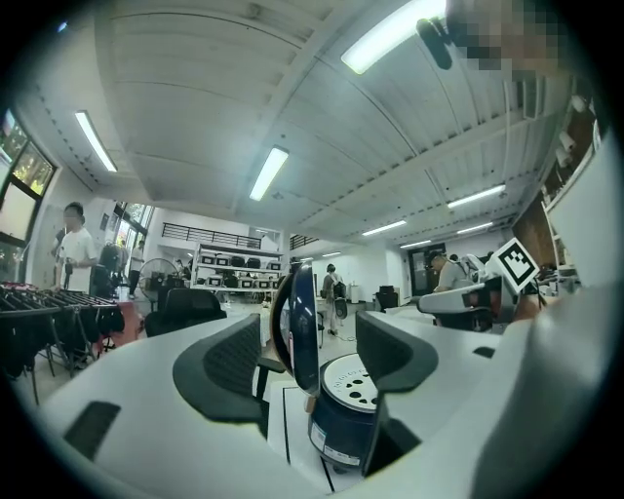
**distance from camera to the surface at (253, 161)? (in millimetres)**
1710

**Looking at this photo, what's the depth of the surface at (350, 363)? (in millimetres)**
328

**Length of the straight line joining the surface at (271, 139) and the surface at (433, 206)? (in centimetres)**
381.1

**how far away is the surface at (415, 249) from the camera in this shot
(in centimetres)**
500.6

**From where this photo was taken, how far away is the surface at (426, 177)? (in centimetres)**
208.2

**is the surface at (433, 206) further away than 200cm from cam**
yes

